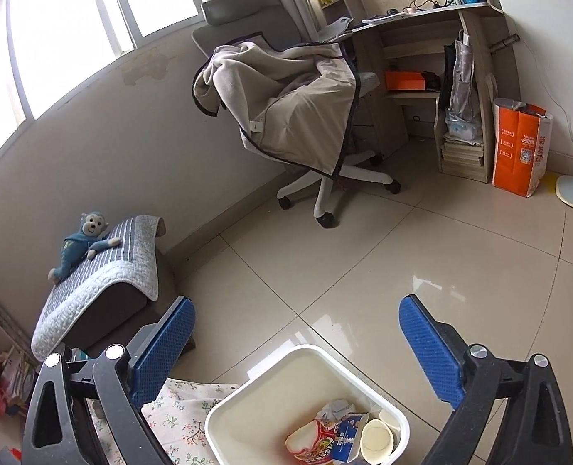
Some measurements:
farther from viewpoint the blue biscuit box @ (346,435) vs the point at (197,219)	point at (197,219)
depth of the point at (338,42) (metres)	0.786
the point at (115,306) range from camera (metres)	0.568
